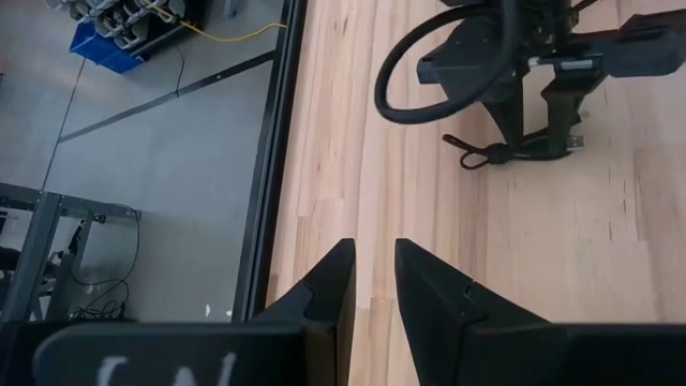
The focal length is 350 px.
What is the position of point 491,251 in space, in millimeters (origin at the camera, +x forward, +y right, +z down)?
(312, 131, 50)

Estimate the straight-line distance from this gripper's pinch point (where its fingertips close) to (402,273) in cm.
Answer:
1.6

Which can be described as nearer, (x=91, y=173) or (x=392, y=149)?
(x=392, y=149)

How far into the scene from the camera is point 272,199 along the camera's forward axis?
478mm

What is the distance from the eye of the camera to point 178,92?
8.676 ft

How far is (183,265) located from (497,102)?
2.115m

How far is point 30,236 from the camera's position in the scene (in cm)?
200.9

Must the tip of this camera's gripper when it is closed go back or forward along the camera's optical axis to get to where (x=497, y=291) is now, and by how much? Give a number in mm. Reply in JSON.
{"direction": "forward", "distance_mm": 192}

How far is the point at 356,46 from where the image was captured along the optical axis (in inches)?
18.73

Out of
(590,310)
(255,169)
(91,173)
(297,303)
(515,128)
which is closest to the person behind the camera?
(297,303)

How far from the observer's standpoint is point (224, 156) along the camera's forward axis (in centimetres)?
209.3

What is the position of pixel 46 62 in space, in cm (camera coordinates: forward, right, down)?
(441.8, -384.9, -171.5)

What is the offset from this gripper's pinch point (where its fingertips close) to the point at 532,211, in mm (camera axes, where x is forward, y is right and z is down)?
(192, 153, -5)

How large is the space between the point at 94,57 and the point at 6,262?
1903 mm

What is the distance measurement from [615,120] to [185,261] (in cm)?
214.2

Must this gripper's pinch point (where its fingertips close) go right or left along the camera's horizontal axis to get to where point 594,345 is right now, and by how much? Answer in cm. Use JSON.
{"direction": "right", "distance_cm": 1.6}

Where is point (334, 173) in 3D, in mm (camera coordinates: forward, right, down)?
(439, -14, -29)

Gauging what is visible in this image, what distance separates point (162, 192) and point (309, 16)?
221.4cm

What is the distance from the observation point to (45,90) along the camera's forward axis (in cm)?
418.0

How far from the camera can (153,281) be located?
216.1 centimetres

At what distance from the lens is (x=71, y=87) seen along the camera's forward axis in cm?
377.4

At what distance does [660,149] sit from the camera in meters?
0.263

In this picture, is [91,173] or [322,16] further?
[91,173]

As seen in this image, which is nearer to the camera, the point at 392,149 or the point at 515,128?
the point at 515,128

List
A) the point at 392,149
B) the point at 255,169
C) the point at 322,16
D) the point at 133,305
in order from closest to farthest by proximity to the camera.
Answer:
the point at 392,149 < the point at 322,16 < the point at 255,169 < the point at 133,305

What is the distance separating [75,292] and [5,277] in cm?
45.5

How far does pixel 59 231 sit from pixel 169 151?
3.841 ft
